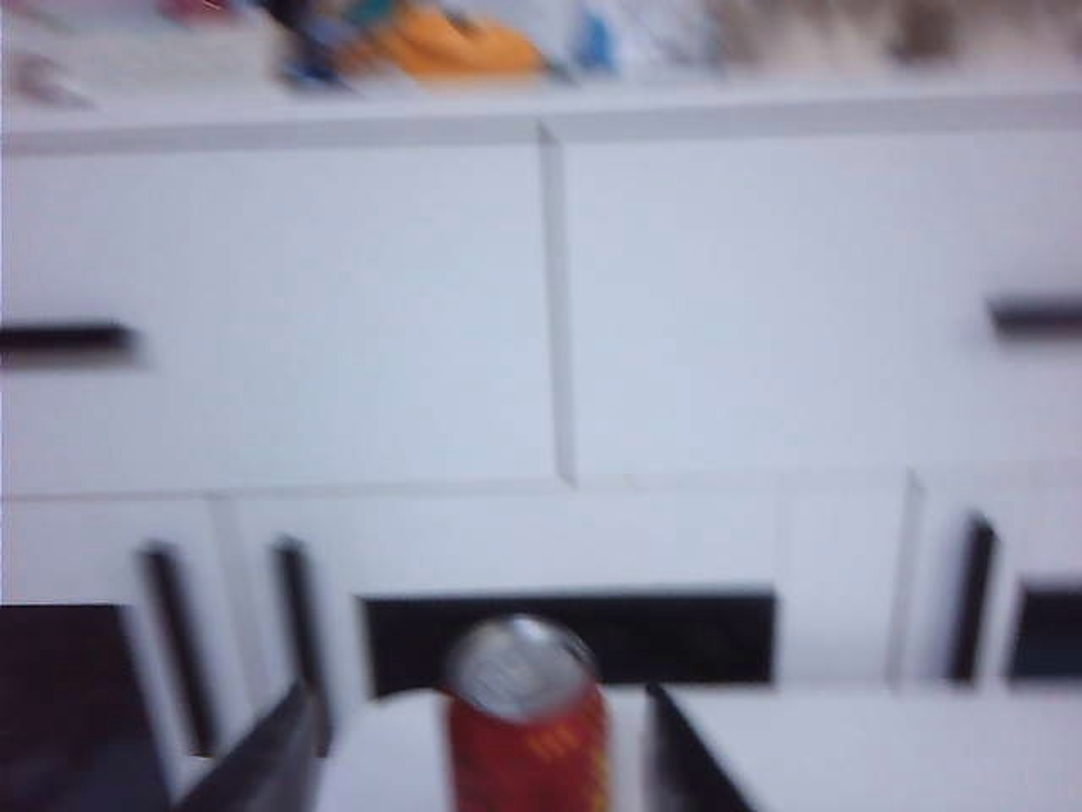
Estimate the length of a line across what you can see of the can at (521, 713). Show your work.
Real size: about 6.0 cm
Edges: (445, 713), (607, 713)
Size in pixels = 607 - 445 = 162 px
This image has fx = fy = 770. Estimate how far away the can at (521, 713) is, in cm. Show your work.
Depth = focal length * real size / size in pixels = 770 * 6.0 / 162 = 28.5 cm
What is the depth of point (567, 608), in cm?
46.9
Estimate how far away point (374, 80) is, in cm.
51.0
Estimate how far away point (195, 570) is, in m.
0.463
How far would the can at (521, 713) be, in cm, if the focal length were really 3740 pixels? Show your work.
Depth = focal length * real size / size in pixels = 3740 * 6.0 / 162 = 138.5 cm
